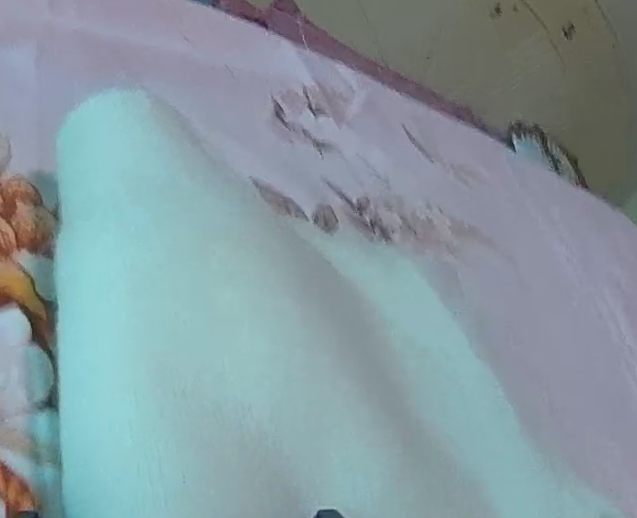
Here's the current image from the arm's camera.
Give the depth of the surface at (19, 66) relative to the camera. about 293 millimetres
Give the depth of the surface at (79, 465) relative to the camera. about 135 millimetres
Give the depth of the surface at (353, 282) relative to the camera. about 255 millimetres
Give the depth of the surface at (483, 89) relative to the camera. about 1994 millimetres
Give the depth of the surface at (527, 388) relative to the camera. about 367 millimetres
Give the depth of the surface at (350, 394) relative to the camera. about 187 millimetres
